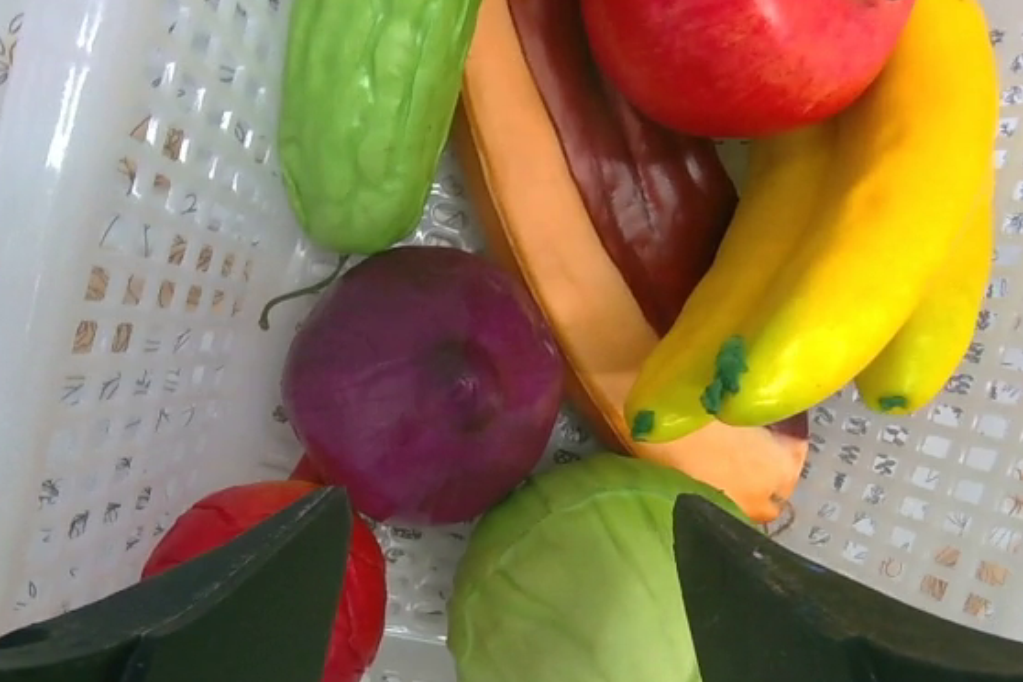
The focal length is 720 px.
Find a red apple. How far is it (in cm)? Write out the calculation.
Location: (719, 55)
Endpoints: (594, 55), (888, 55)
Apparent size = 888 - 594 = 294 px
True size ≈ 7.0 cm
Distance from the camera = focal length · true size / apparent size = 720 · 7.0 / 294 = 17.1 cm
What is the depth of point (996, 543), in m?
0.205
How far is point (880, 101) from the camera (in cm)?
18.3
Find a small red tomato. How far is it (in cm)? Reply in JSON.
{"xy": [226, 514], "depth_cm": 18.4}
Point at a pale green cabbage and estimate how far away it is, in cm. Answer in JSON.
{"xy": [569, 626], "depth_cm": 17.9}
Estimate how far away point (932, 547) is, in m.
0.220
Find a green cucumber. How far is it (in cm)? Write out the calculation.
Location: (376, 48)
Endpoints: (284, 91), (452, 119)
Apparent size = √((452 - 284)² + (119 - 91)²) = 170 px
True size ≈ 4.1 cm
Distance from the camera = focal length · true size / apparent size = 720 · 4.1 / 170 = 17.4 cm
